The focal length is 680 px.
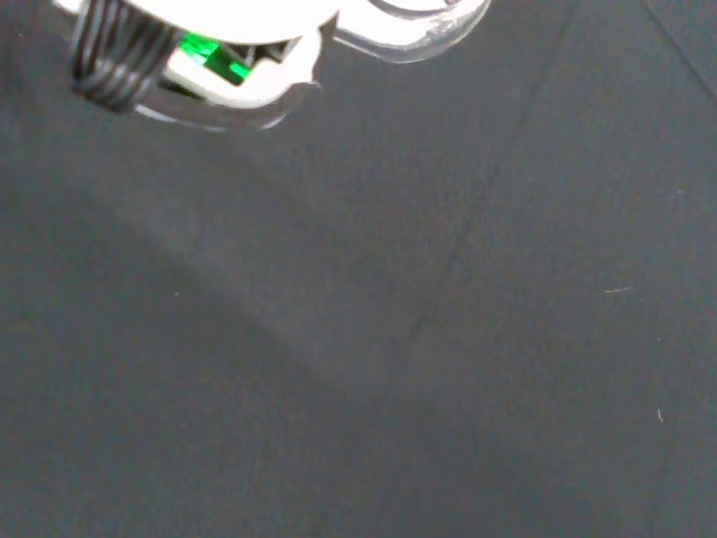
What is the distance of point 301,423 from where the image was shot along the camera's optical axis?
316mm

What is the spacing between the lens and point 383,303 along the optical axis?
35.5 cm

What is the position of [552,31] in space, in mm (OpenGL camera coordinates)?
(132, 165, -479)

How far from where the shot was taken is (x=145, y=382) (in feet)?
0.92

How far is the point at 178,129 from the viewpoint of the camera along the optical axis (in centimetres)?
30.9

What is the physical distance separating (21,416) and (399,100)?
24.8 cm

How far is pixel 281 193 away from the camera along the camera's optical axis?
33.3cm

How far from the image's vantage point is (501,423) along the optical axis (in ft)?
1.26

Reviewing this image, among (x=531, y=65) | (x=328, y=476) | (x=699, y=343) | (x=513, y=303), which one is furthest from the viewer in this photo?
(x=699, y=343)

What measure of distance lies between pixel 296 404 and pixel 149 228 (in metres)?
0.10

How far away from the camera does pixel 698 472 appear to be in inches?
18.79

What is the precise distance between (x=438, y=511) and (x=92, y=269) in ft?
0.67

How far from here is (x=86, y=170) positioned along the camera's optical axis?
0.28 metres

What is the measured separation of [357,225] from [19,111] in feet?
0.53

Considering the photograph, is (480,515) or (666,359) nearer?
(480,515)

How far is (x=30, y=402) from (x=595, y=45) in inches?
17.30

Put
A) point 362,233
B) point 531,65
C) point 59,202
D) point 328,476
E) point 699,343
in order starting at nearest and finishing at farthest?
point 59,202 < point 328,476 < point 362,233 < point 531,65 < point 699,343

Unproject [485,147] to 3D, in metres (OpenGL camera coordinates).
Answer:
(0.076, 0.075, -0.419)

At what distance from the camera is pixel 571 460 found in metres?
0.41

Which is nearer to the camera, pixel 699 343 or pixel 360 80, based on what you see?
pixel 360 80

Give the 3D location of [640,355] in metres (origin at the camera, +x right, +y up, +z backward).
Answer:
(0.188, -0.058, -0.466)

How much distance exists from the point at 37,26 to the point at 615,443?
1.281 ft

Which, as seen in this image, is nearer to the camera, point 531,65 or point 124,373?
point 124,373
